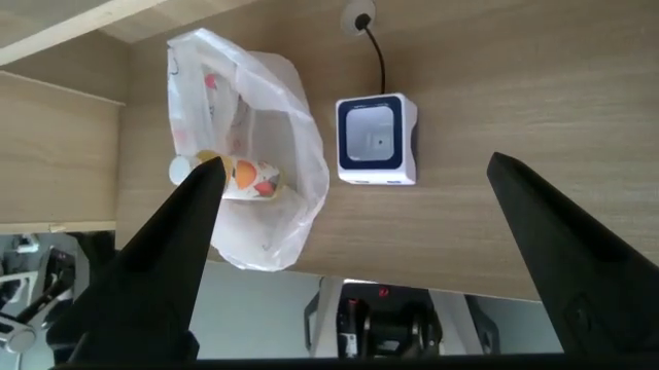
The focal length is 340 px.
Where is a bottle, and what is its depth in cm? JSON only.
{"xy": [247, 177], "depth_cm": 49.1}
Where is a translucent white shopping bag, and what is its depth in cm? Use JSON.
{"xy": [270, 113], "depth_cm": 55.1}
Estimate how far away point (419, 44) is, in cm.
45.8
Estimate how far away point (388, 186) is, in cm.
45.9
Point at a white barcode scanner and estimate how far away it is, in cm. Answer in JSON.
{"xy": [376, 139], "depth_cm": 41.3}
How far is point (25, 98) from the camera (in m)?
0.61
